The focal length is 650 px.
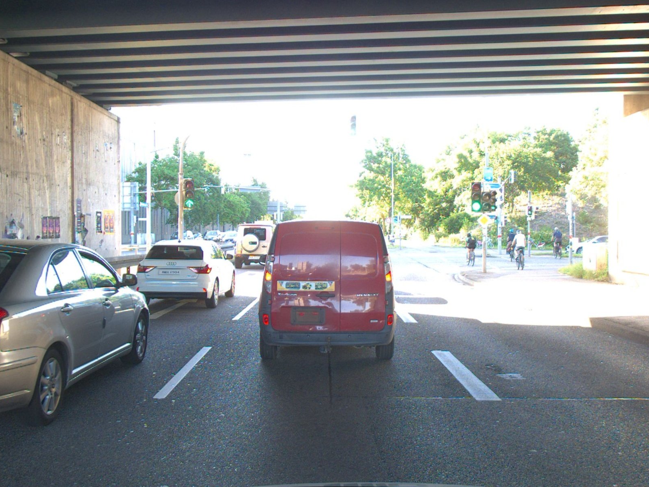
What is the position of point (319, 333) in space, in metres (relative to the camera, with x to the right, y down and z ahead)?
(-0.05, 1.03, 7.82)

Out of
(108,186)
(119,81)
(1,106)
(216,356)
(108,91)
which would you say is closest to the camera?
(216,356)

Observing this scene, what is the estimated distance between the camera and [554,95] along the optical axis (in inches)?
711

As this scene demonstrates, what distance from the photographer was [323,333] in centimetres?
780

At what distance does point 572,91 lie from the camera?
58.4 ft

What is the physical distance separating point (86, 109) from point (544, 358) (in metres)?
13.4

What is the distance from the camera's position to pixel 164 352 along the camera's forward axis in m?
8.86

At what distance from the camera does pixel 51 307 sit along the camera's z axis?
5380mm

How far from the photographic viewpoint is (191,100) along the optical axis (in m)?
19.4

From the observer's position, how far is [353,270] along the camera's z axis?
308 inches

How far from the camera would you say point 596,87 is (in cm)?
1782

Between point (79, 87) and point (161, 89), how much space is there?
2.25 m

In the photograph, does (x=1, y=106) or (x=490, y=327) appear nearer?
(x=490, y=327)

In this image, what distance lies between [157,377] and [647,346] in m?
6.95

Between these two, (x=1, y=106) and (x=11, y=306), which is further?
(x=1, y=106)

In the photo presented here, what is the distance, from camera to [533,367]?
26.2ft

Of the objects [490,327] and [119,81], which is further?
[119,81]

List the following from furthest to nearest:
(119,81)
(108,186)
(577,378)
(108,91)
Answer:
(108,186), (108,91), (119,81), (577,378)

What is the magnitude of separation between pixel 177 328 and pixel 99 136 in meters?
9.02

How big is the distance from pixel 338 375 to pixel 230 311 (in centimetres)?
636

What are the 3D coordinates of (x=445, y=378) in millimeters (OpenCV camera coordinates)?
(1364, 1447, 7372)

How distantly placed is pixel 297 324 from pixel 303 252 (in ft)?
2.67

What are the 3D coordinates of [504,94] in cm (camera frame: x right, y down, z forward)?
(500, -394, 1805)
